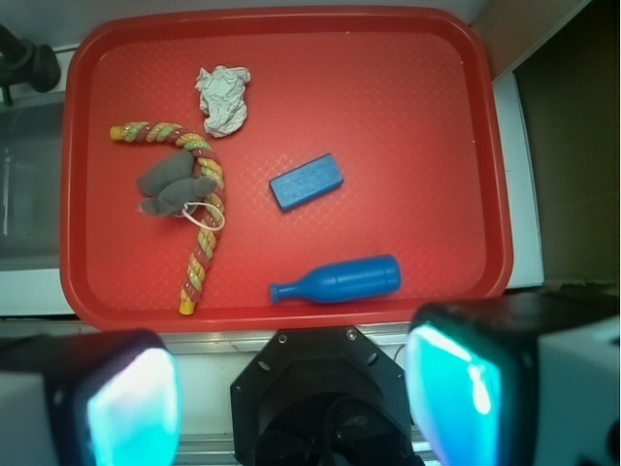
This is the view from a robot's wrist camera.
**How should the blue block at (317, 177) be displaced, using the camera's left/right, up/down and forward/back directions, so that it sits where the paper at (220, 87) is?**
left: 0.087 meters / up: 0.082 meters / forward: 0.004 meters

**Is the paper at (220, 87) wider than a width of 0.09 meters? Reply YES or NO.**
NO

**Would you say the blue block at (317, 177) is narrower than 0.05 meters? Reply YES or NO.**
YES

